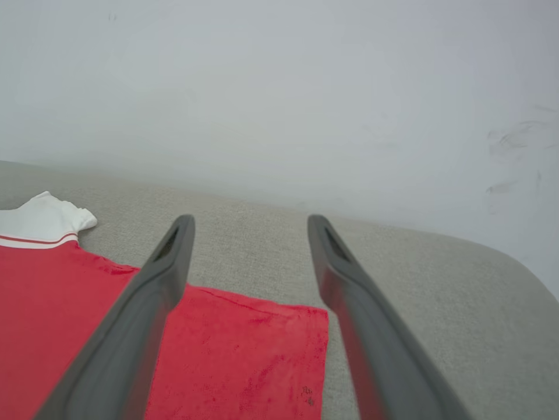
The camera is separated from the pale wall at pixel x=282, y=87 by 526 mm.
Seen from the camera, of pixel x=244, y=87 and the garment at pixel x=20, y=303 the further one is pixel x=244, y=87.
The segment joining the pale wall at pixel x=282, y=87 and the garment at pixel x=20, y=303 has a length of 494 mm.
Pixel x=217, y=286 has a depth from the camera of 293 mm.
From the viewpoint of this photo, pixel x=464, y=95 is 489 mm away.
